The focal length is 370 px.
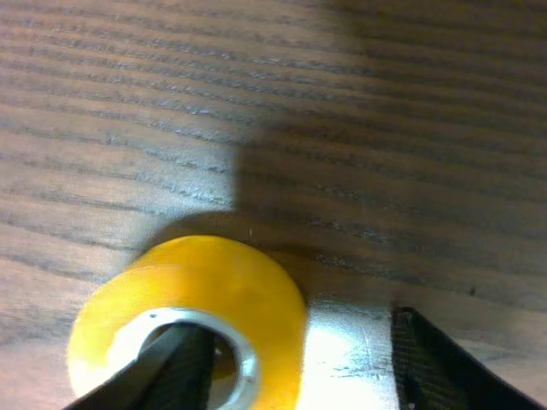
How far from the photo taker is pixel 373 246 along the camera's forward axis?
9.2 cm

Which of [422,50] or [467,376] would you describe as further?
[422,50]

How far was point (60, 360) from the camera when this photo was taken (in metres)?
0.115

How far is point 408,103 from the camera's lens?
8.3cm

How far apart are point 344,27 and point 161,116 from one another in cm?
4.8

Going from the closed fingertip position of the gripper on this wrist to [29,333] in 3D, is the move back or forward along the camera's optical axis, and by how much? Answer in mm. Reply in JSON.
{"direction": "forward", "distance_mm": 19}

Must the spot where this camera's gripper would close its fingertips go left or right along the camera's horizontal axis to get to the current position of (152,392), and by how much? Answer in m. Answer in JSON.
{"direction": "left", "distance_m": 0.027}

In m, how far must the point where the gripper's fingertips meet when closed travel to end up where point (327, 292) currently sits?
0.014

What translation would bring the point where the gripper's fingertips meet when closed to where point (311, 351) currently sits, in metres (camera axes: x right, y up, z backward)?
(0.003, -0.006, -0.007)

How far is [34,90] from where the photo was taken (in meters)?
0.096

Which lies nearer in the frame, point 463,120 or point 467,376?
point 467,376

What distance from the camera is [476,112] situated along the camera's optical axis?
8.1 cm

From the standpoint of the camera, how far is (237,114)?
0.294 ft

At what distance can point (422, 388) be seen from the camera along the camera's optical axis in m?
0.074

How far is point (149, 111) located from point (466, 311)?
0.095m

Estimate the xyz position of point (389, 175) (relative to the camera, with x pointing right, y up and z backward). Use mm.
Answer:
(28, 7, -87)

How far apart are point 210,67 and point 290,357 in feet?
0.231

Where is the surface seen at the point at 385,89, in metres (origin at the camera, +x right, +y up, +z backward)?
(0.026, 0.027, -0.083)

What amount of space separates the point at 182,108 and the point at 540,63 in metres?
0.083

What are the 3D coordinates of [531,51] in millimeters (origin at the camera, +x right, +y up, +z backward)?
(57, 34, -77)

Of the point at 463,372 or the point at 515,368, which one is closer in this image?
the point at 463,372

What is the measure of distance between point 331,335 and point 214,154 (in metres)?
0.057

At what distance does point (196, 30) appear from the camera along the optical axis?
8.6 cm

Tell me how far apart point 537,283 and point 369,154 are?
54 mm

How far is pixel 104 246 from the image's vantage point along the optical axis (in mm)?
103
